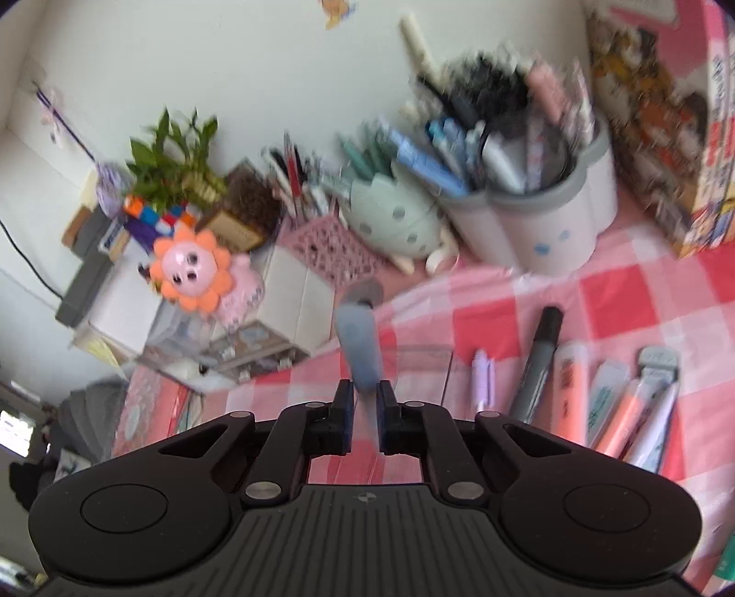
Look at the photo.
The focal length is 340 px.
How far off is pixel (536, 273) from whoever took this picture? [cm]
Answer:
Depth: 25.1 cm.
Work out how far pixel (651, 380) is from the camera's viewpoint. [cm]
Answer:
15.9 cm from the camera.
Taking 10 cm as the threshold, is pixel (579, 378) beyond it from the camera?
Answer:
yes
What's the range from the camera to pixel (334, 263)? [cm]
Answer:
It's roughly 36.3 cm from the lens.
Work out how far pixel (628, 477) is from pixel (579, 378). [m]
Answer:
It comes to 0.154 m.
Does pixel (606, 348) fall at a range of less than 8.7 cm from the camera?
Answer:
no
